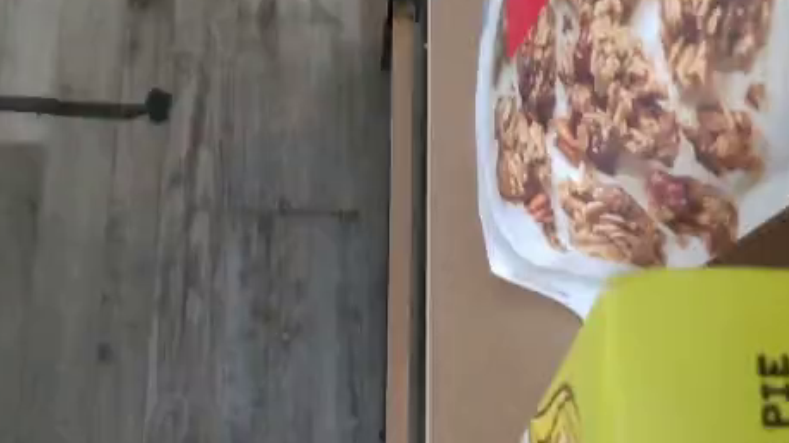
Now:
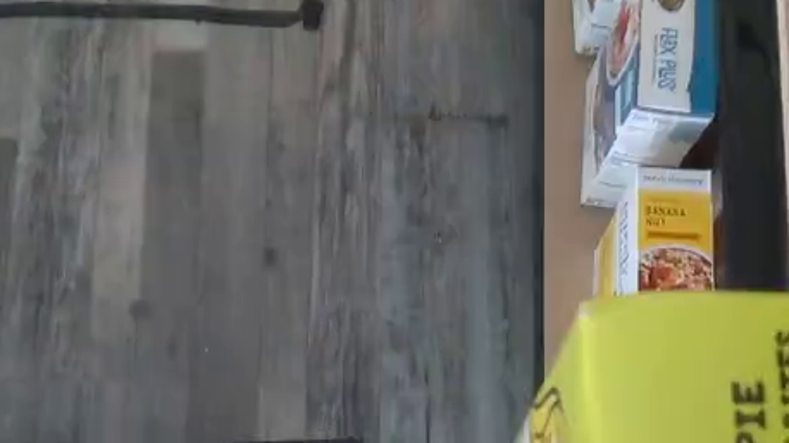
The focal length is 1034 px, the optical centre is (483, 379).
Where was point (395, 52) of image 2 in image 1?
[244, 146]
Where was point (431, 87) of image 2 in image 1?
[281, 181]
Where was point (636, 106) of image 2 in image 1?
hidden
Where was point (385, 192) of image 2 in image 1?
[229, 287]
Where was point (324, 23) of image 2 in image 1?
[171, 116]
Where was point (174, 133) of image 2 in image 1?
[8, 227]
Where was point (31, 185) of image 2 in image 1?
out of view
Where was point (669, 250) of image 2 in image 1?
hidden
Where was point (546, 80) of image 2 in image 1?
[392, 177]
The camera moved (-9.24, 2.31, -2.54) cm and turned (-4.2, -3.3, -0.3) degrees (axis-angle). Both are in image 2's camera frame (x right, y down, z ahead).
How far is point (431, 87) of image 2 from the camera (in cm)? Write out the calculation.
Same point in image 1: (281, 181)
Lens distortion: small
With the camera's turn undone = (281, 181) rotated by (4.2, 3.3, 0.3) degrees = (341, 103)
Disparity in x = 341 - 431 = -90 px
Pixels from centre = 341 - 483 = -142 px
Depth = (focal length · move right - pixels from centre · move ahead) / disparity = (1034 · (-9.24) - (-142) · (-2.54)) / (-90) = (-9554.16 - 360.68) / (-90) = -9914.84 / (-90) = 110.2 cm
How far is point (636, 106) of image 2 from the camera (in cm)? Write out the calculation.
Same point in image 1: hidden, so can't triangulate
Depth by eye ≈ 80.9 cm
